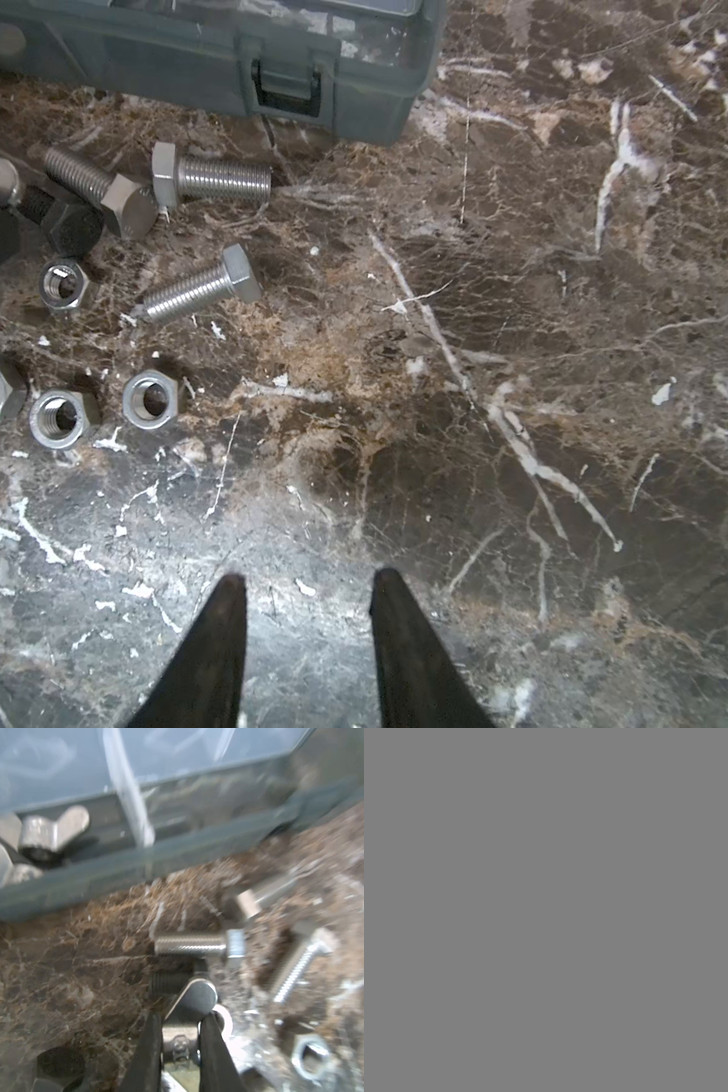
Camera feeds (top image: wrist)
What's the distance between the point at <280, 508> and the point at <366, 471> (cm)? Reply in plain English.
Answer: Straight line: 4.1 centimeters.
Give the depth of the bare marble table seen at <548, 378> relative to the camera. In cm, please. Reply in plain English.
Answer: That's 20.2 centimeters.
which one closer to camera, the point at <494, 571> or the point at <715, 55>? Reply in plain English.
Answer: Should be the point at <494, 571>.
What depth would a depth sensor at the camera report for the point at <280, 508> (cm)? Reply in plain English.
Answer: Estimated at 18.1 centimeters.
Looking at this photo, what's the depth of the point at <555, 164> (cm)? Reply in plain English.
Answer: About 20.9 centimeters from the camera.
Measure the bare marble table seen at <548, 378> to the point at <673, 517>, straight line. In cm, please. Reply in plain English.
Answer: Best guess: 8.0 centimeters.
What is the depth value of the point at <673, 517> (cm)? Reply in plain English.
Answer: Close to 20.6 centimeters.
